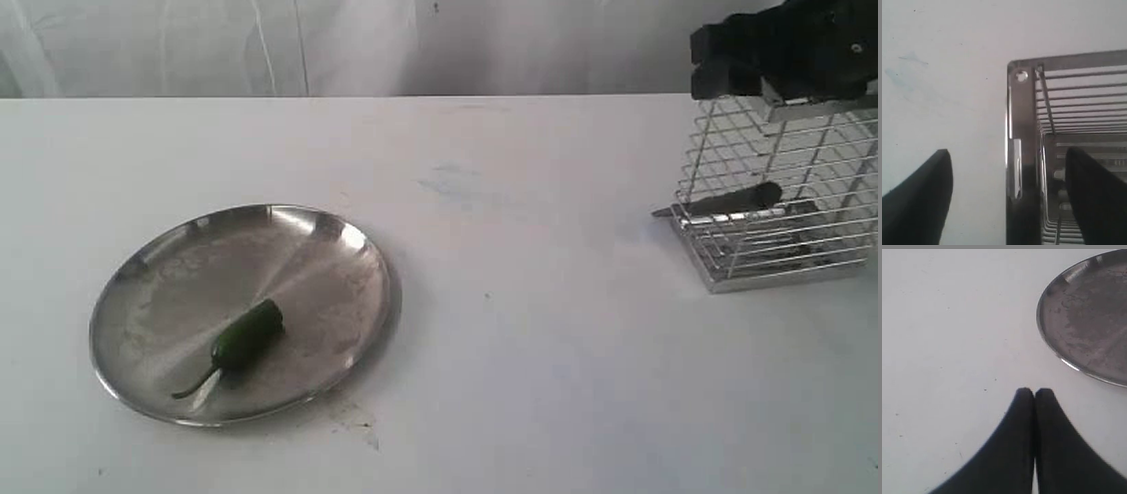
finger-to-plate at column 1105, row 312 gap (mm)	286
